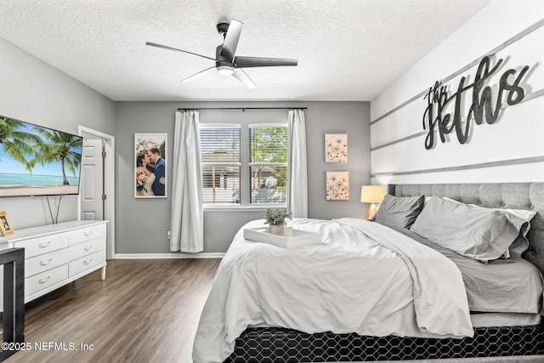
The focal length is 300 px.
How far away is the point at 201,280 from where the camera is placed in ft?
13.0

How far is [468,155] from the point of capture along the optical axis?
106 inches

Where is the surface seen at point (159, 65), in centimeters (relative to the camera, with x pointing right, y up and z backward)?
(-138, 142, -368)

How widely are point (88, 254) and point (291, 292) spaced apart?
2963 mm

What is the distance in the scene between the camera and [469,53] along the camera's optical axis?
2.71 metres

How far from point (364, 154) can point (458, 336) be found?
3771 millimetres

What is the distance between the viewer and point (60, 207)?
377 cm

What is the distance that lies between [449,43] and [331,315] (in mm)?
2848

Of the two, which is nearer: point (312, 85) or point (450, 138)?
point (450, 138)

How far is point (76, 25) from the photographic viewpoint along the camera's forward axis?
280cm

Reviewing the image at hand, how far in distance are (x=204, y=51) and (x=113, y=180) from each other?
9.75 feet

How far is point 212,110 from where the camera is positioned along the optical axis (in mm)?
5238

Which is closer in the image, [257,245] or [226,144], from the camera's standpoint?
[257,245]

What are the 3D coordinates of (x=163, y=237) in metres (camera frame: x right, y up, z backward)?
(-1.85, -0.96, -5.16)

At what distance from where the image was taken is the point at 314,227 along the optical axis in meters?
3.13

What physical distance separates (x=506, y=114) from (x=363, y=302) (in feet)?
5.87

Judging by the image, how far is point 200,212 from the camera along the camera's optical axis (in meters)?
5.05

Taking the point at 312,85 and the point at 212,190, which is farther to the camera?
the point at 212,190

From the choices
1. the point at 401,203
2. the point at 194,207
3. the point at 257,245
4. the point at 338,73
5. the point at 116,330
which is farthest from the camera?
the point at 194,207

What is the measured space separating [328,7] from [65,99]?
3.45 meters

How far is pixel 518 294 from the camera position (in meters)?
1.82

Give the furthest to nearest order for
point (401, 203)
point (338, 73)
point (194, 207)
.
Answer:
point (194, 207) > point (338, 73) > point (401, 203)

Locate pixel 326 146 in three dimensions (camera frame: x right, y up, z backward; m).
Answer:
(0.95, 0.60, -5.20)
